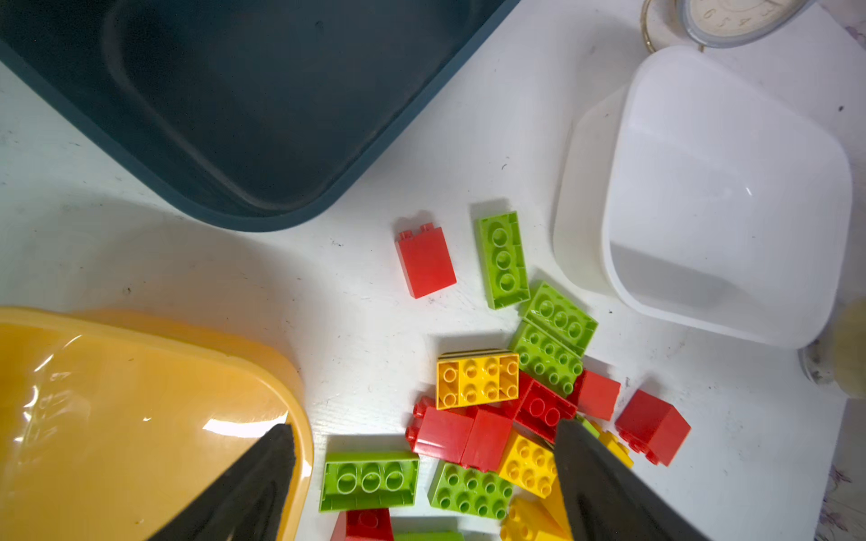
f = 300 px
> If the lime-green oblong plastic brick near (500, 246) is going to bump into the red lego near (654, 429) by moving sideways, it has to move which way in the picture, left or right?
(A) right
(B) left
(A)
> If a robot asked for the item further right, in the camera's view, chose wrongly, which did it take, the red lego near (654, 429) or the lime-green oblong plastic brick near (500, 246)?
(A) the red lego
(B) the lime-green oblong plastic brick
(B)
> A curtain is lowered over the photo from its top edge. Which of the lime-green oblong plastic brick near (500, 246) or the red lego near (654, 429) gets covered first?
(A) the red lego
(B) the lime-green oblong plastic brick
(B)
